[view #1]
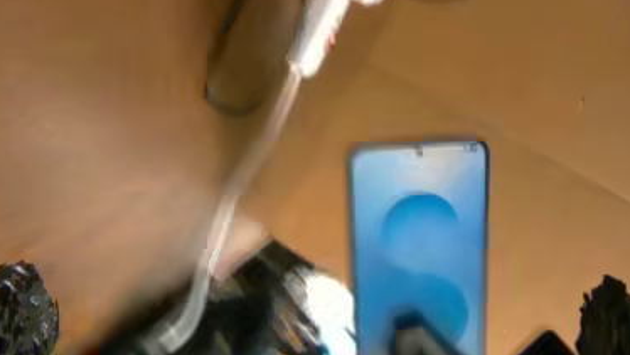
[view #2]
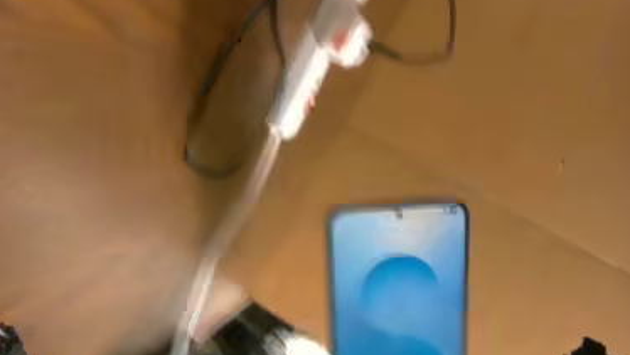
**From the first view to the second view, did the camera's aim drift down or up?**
up

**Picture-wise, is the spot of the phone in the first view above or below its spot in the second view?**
above

